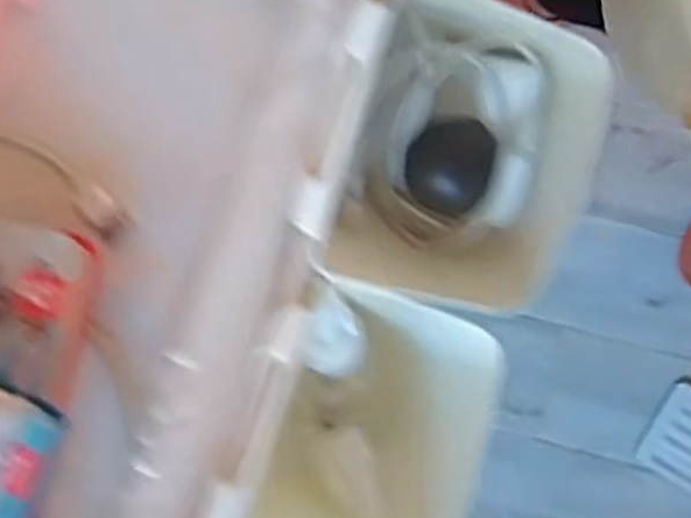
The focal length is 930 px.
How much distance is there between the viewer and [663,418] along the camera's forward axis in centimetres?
120.8

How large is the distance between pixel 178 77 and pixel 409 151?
11.1 centimetres

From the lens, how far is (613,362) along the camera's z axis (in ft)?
4.02

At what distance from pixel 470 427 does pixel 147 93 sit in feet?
0.67

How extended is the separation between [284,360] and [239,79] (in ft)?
0.43

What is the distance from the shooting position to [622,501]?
1230 mm

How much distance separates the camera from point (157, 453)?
380 mm

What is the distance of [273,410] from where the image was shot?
14.28 inches

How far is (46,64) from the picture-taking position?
42.6cm

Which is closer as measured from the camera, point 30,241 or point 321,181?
point 321,181

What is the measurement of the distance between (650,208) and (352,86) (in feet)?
3.21

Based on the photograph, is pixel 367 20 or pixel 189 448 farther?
pixel 189 448

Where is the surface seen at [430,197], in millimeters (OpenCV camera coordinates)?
(36, -26, 393)

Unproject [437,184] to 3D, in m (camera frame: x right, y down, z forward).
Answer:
(0.039, -0.031, 0.390)

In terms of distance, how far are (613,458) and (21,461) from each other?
3.287 ft

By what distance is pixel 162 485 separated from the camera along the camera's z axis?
1.241ft

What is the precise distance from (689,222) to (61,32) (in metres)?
0.98

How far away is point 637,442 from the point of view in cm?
121.5

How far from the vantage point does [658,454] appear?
3.958ft

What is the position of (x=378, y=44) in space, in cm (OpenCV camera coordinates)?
(1.2, -7.8, 33.6)

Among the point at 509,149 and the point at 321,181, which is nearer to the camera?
the point at 321,181
